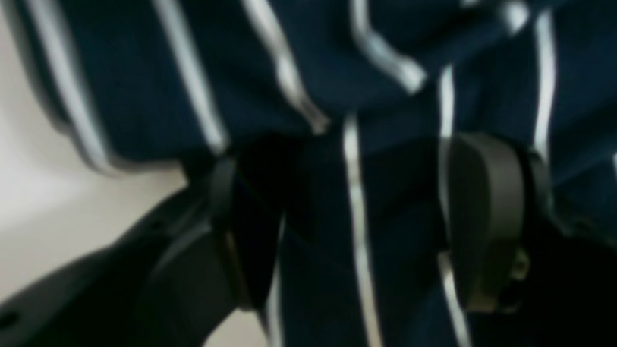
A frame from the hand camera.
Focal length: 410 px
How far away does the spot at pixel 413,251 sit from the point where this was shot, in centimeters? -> 10.2
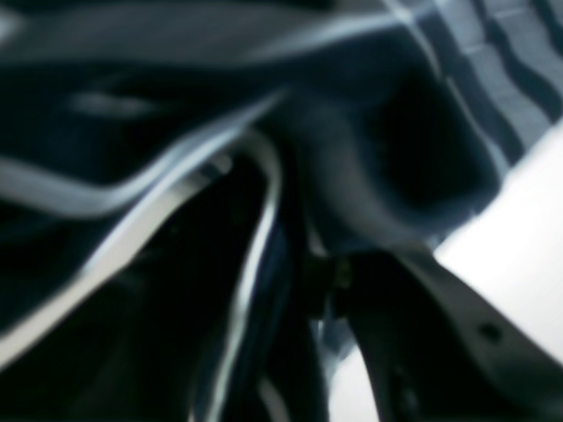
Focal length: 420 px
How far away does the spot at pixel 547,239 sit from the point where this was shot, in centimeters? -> 20.7
